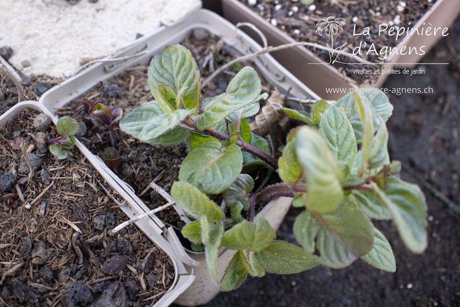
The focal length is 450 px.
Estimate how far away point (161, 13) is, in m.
0.24
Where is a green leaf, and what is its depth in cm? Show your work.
Location: (318, 171)
Opposite edges: (306, 126), (329, 210)
Size in pixels = sqrt((329 - 306)**2 + (210 - 126)**2) = 87 px
Physical size ~ 2.2 cm
Distance from the camera = focal length * physical size / size in pixels = 450 * 2.2 / 87 = 11.4 cm
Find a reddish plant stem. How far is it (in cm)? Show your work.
Location: (245, 147)
Opposite edges: (204, 130), (276, 164)
Size in pixels = sqrt((276 - 204)**2 + (164 - 130)**2) = 80 px
Physical size ~ 2.9 cm
Distance from the camera = focal length * physical size / size in pixels = 450 * 2.9 / 80 = 16.3 cm
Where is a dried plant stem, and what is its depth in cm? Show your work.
Location: (273, 50)
Opposite edges: (203, 81), (372, 63)
Size in pixels = sqrt((372 - 203)**2 + (81 - 63)**2) = 170 px
Physical size ~ 7.9 cm
Distance from the camera = focal length * physical size / size in pixels = 450 * 7.9 / 170 = 20.9 cm
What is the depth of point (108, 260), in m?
0.17
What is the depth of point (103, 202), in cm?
17.4
